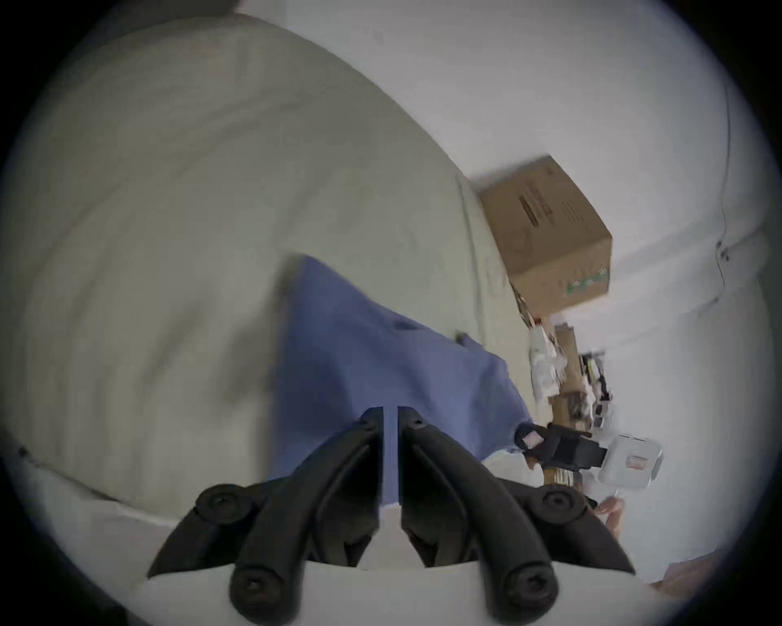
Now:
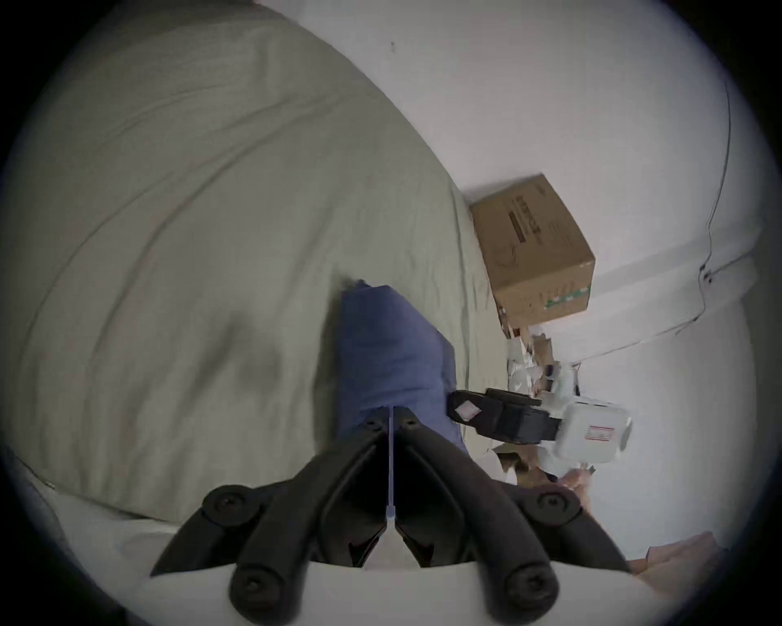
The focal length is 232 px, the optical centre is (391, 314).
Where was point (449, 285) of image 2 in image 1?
[459, 271]
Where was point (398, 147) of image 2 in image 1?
[394, 136]
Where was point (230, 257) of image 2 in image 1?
[201, 244]
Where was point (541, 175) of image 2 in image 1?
[549, 156]
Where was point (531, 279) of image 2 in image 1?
[547, 263]
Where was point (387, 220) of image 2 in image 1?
[382, 203]
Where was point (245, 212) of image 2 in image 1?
[220, 200]
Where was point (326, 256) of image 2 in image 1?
[310, 240]
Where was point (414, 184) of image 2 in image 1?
[414, 170]
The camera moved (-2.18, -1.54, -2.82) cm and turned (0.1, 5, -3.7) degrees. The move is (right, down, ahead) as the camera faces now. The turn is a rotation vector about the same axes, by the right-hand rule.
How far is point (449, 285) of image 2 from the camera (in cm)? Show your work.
Match in image 1: (459, 271)
Lens distortion: small
With the camera's turn undone = (459, 271) rotated by (-0.1, -5, 3.7) degrees = (440, 276)
Shift in x = 440 - 449 = -9 px, too small to triangulate
Estimated depth ≈ 47.6 cm
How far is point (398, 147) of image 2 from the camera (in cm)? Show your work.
Match in image 1: (394, 136)
Lens distortion: too large to triangulate
Estimated depth ≈ 50.4 cm
